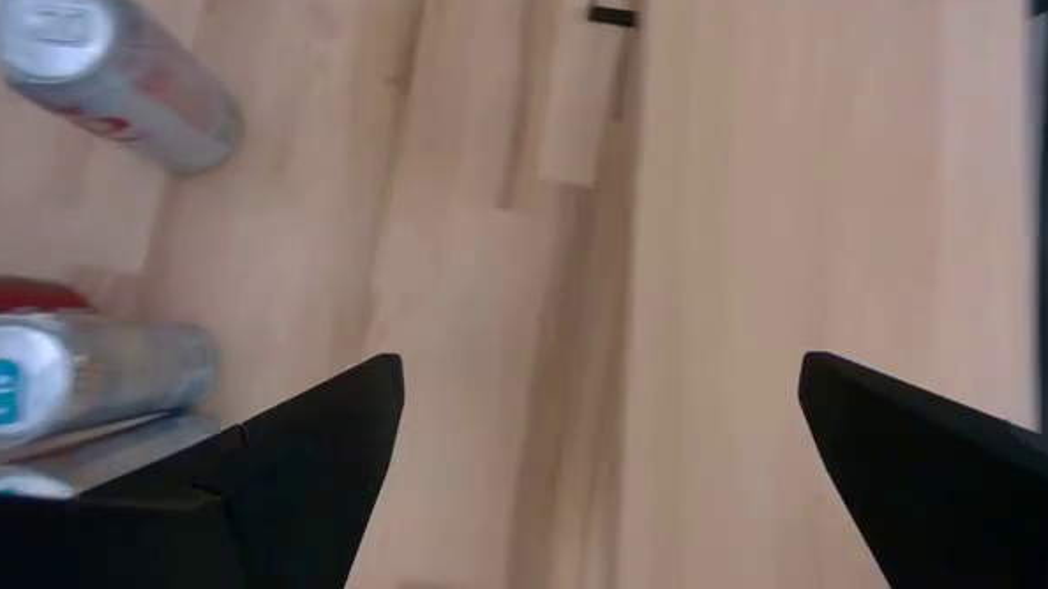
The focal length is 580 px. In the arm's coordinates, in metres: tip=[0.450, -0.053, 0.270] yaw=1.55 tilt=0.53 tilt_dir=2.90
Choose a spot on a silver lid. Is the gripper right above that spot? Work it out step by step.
Silver lid: pixel (32, 353)
Going straight down, the gripper lands at: (517, 367)
Gap right in the picture ≈ -0.197 m
Gap up in the picture ≈ 0.005 m
Picture right, in the arm's axes = (cos(yaw), sin(yaw)) = (cos(1.55), sin(1.55)) = (0.021, 1.000)
Picture up, in the arm's axes = (-sin(yaw), cos(yaw)) = (-1.000, 0.021)
Move = gap right × picture right + gap up × picture up = -0.197 × (0.021, 1.000) + 0.005 × (-1.000, 0.021) = (-0.009, -0.197) m
New position = tip + move = (0.450, -0.053) + (-0.009, -0.197) = (0.441, -0.250) m
Distance to move = √((-0.009)² + (-0.197)²) = 0.197 m
Lined up (within 0.02 m)? 0.197 ≥ 0.02, so no
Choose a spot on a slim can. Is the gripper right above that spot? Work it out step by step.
Slim can: pixel (90, 59)
Going straight down, the gripper lands at: (517, 367)
Gap right in the picture ≈ -0.194 m
Gap up in the picture ≈ 0.131 m
Picture right, in the arm's axes = (cos(yaw), sin(yaw)) = (cos(1.55), sin(1.55)) = (0.021, 1.000)
Picture up, in the arm's axes = (-sin(yaw), cos(yaw)) = (-1.000, 0.021)
Move = gap right × picture right + gap up × picture up = -0.194 × (0.021, 1.000) + 0.131 × (-1.000, 0.021) = (-0.135, -0.191) m
New position = tip + move = (0.450, -0.053) + (-0.135, -0.191) = (0.315, -0.244) m
Distance to move = √((-0.135)² + (-0.191)²) = 0.234 m
Lined up (within 0.02 m)? 0.234 ≥ 0.02, so no
